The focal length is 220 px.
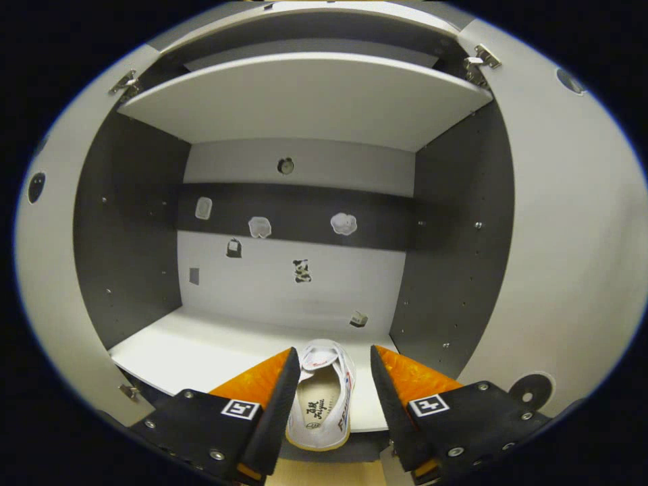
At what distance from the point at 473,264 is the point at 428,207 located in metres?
0.16

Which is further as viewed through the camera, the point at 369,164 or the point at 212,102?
the point at 369,164

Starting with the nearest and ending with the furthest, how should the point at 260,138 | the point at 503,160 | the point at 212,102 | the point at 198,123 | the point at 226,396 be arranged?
the point at 226,396, the point at 503,160, the point at 212,102, the point at 198,123, the point at 260,138

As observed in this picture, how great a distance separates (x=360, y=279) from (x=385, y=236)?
111 mm

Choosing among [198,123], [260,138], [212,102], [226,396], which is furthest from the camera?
[260,138]

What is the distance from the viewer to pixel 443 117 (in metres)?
0.22

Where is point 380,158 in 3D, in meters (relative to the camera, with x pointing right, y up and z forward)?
(0.113, 0.196, 0.396)

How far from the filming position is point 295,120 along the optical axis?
30.6cm

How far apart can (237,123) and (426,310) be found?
1.568 feet

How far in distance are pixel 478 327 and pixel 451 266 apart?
10.3 centimetres

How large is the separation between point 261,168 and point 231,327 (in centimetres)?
39.4

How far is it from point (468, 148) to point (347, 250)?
0.30 metres

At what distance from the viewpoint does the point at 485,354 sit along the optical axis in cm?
13.7

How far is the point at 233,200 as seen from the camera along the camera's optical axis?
41.6 cm

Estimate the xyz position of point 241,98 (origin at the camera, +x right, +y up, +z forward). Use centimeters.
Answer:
(-11.6, 23.0, 21.9)

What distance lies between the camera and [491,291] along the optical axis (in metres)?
0.16

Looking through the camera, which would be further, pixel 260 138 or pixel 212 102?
pixel 260 138

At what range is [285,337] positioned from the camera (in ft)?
1.34

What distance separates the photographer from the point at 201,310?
45.6 centimetres

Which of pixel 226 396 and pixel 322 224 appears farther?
pixel 322 224

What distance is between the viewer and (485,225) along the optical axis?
0.18m

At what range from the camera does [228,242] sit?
42.8 cm

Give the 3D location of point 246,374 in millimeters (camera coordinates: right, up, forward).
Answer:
(-48, -89, 100)
